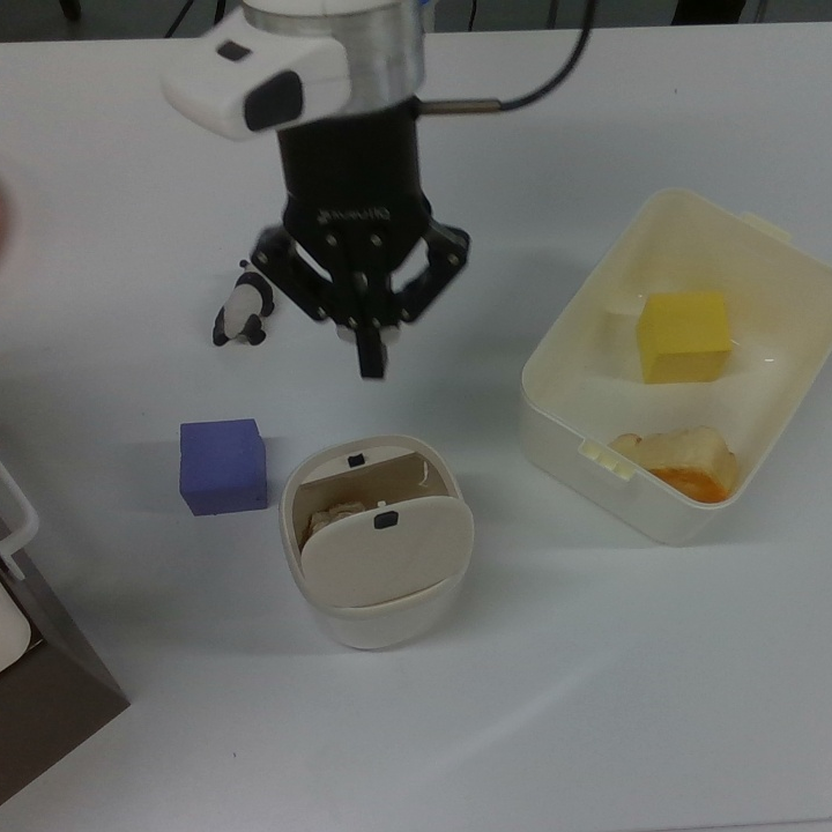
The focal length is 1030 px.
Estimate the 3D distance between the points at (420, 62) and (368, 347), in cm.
18.4
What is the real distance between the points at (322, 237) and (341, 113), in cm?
7.9
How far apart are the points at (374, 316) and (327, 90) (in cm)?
15.4
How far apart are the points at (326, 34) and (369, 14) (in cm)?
2.2
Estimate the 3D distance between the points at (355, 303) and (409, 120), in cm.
11.8
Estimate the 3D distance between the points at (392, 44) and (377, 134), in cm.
4.6
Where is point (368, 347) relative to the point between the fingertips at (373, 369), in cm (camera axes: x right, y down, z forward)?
-0.3, -1.3, -1.1
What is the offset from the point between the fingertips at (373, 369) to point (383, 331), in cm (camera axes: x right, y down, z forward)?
0.7, -2.2, -2.7
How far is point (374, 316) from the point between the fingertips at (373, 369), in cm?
5.0
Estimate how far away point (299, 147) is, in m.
0.522
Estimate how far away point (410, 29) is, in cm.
49.3
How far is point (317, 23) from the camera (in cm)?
47.1
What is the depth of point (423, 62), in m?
0.518
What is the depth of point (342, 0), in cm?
46.5
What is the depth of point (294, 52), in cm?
46.8
